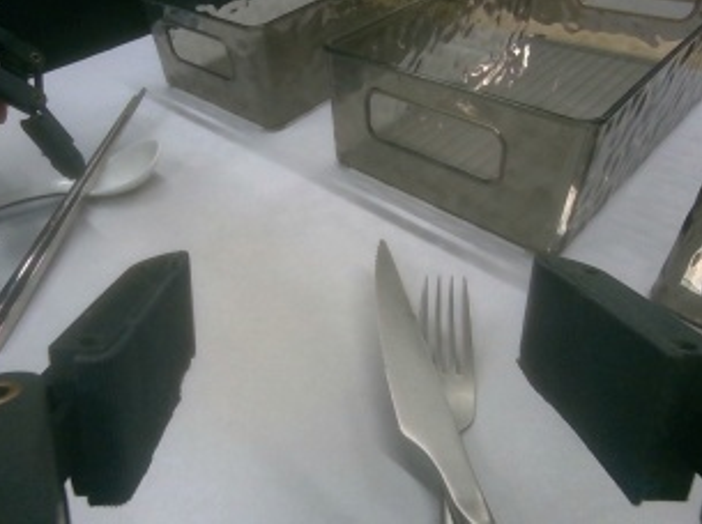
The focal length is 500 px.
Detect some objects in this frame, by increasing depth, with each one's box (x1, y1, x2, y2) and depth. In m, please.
1. silver knife: [375, 241, 493, 524], 0.178 m
2. silver fork: [419, 278, 476, 524], 0.221 m

